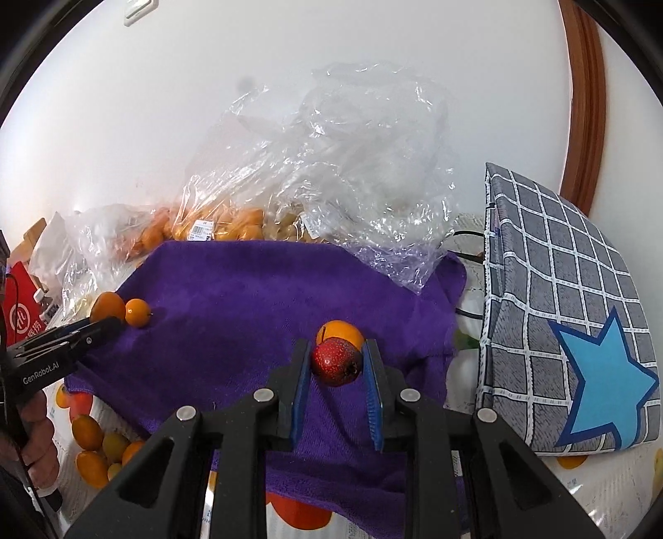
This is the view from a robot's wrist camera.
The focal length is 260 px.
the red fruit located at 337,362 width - 2.3 centimeters.
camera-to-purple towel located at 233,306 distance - 23.6 centimeters.
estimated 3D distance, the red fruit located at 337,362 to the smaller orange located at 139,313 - 22.7 centimeters.
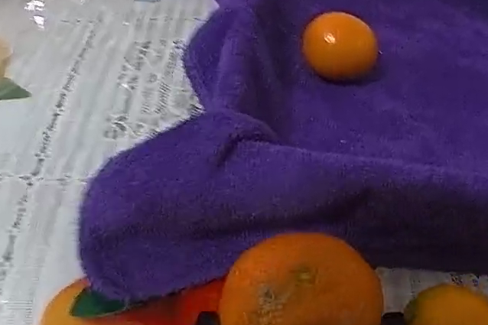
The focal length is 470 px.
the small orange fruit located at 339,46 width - 3.3 centimeters.
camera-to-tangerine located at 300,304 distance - 10.2 centimeters.
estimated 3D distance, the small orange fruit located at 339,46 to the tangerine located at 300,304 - 13.0 centimeters.
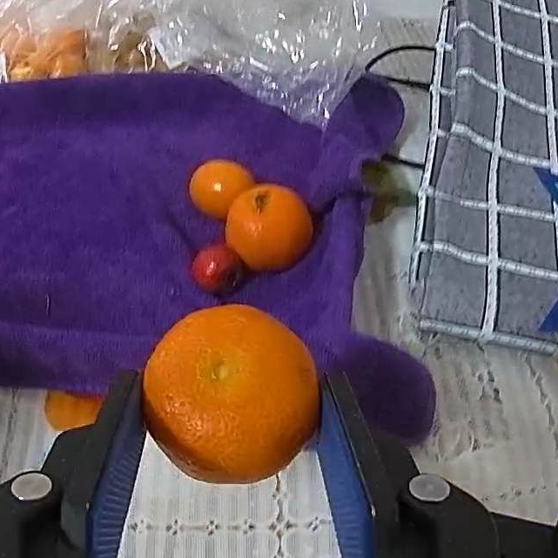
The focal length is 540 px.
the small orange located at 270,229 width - 3.9 centimeters.
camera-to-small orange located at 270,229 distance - 24.6 centimeters.
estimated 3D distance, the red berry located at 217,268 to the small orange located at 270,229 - 3.1 centimeters.
